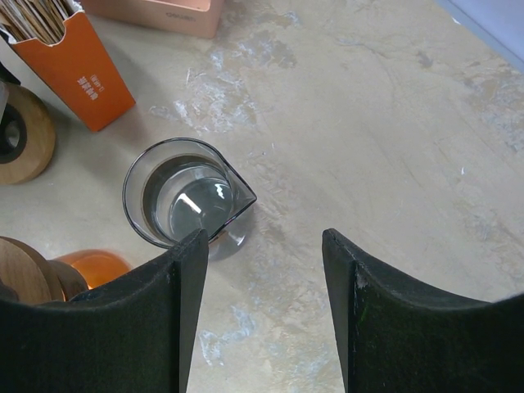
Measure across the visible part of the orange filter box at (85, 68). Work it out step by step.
Actual span ≈ 5.2 cm
Edge pixels: (51, 89), (108, 56)
Apparent span = √((108 − 51)² + (89 − 56)²) = 66 px
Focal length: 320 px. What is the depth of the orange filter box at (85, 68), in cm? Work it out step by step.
Distance = focal length × actual span / apparent span = 320 × 5.2 / 66 = 25.2 cm
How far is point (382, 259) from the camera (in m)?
0.33
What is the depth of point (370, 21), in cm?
37.6
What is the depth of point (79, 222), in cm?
32.4
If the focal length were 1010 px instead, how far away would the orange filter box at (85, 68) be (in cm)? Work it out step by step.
Distance = focal length × actual span / apparent span = 1010 × 5.2 / 66 = 79.6 cm
